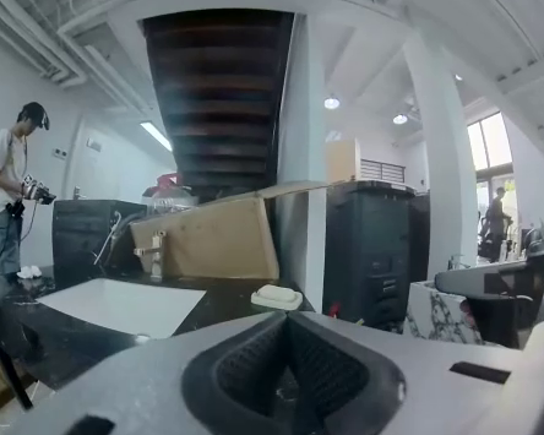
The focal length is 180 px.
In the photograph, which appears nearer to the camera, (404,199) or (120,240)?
(120,240)

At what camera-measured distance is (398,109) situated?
363.0 centimetres

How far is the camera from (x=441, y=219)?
0.89 meters

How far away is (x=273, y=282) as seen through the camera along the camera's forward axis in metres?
0.64

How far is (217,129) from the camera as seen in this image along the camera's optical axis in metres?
2.04

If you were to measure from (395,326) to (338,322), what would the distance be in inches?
51.47

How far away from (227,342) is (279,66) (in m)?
2.07

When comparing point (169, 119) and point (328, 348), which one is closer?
point (328, 348)

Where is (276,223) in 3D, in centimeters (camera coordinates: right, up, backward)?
(4.9, -7.0, -212.4)

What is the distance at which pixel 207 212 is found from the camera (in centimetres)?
63.0

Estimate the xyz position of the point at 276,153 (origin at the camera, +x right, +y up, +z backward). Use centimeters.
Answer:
(5.0, 83.3, -234.1)

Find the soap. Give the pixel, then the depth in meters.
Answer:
[277,297], 0.448 meters

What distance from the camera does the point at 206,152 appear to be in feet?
7.42

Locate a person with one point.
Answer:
(10, 191)

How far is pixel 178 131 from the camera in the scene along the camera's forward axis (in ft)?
6.57

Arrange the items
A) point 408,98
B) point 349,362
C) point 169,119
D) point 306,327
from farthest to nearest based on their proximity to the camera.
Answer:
point 408,98 → point 169,119 → point 306,327 → point 349,362

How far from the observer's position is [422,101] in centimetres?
98.3

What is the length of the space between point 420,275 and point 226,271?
1256 mm

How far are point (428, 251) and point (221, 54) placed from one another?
2387 millimetres
